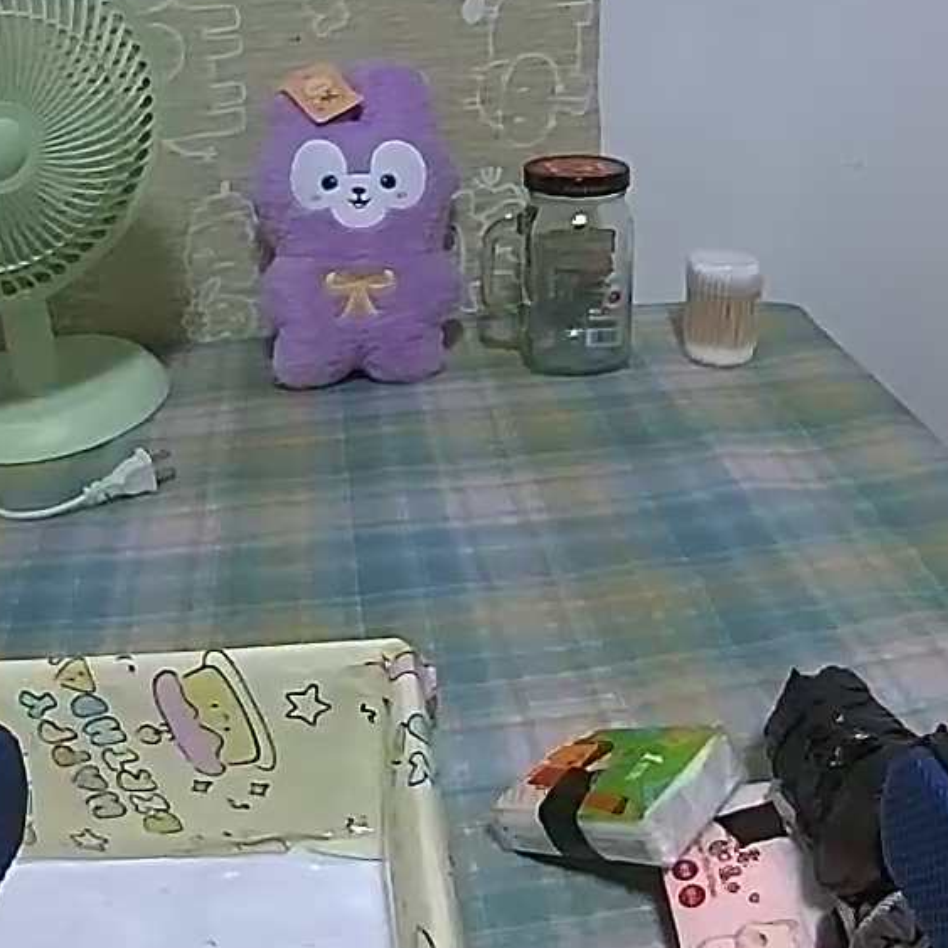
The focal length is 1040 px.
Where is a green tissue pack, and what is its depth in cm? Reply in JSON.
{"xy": [623, 788], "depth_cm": 32.0}
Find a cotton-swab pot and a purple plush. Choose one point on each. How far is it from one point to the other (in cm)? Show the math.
Cotton-swab pot: pixel (724, 308), depth ≈ 70.9 cm
Purple plush: pixel (357, 246), depth ≈ 68.1 cm
Difference in the image plane ≈ 25.7 cm
Depth difference = 70.9 - 68.1 = 2.8 cm
Distance = √(difference in the image plane² + depth difference²) = √(25.7² + 2.8²) = 25.9 cm
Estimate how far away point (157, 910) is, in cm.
31.9
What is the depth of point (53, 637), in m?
0.474
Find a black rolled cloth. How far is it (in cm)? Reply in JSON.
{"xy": [834, 768], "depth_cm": 30.9}
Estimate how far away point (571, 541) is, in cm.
53.6
